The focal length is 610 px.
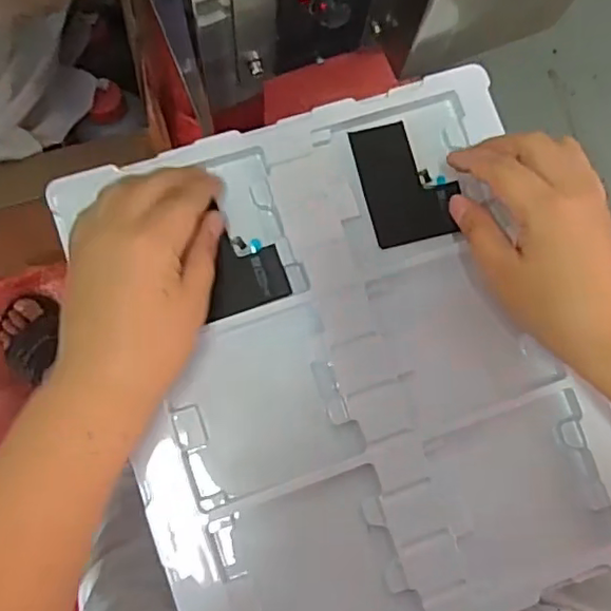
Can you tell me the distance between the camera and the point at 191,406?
1.161 ft

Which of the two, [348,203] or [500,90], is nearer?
[348,203]

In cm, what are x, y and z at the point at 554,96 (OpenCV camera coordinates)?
(43.6, -36.2, 106.0)

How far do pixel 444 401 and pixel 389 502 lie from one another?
68 millimetres

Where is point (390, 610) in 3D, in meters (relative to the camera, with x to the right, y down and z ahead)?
(0.049, 0.173, 0.340)

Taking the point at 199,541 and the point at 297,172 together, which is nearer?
the point at 199,541

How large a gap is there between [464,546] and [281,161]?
25.1 cm

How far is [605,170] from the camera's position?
1.043m

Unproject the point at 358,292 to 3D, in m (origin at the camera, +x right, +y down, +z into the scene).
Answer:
(0.033, -0.007, 0.366)

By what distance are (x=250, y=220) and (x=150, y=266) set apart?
100 millimetres

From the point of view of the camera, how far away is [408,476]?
1.151 ft

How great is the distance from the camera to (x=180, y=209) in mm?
316

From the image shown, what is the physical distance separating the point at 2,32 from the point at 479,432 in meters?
0.609

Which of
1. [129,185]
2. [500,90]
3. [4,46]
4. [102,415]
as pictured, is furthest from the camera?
[500,90]

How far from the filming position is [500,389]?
0.369 m

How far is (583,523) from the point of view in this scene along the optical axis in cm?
35.4

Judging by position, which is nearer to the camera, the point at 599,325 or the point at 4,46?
the point at 599,325

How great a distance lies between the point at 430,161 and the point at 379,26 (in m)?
0.093

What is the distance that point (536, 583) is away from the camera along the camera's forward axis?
0.346m

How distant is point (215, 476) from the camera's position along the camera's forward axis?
34.9 cm

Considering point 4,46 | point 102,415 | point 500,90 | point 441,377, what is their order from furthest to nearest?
point 500,90
point 4,46
point 441,377
point 102,415

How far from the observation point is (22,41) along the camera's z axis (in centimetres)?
66.0

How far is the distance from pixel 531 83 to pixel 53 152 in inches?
31.37
